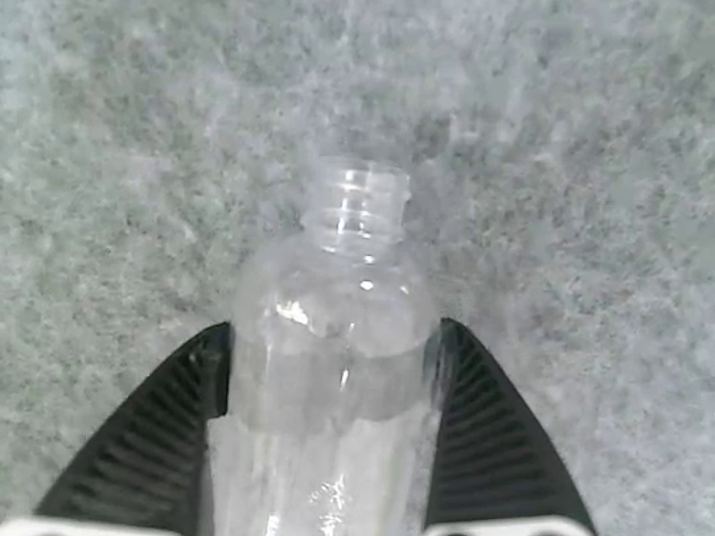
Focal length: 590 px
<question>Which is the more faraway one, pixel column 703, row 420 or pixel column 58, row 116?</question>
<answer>Pixel column 703, row 420, it's more distant.</answer>
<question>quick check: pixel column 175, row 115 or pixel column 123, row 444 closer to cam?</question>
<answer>It's pixel column 123, row 444.</answer>
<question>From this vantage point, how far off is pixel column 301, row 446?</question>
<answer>13.7 cm or so.</answer>
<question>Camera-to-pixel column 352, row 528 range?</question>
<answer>That's 14.7 cm.</answer>
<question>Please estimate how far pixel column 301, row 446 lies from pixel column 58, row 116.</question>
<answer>Estimated: 8.7 cm.</answer>
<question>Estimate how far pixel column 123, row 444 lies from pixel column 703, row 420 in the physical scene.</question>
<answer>Just about 13.7 cm.</answer>
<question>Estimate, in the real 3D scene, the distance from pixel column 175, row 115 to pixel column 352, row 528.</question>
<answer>Just about 10.4 cm.</answer>
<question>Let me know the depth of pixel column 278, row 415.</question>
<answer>Close to 13.3 cm.</answer>
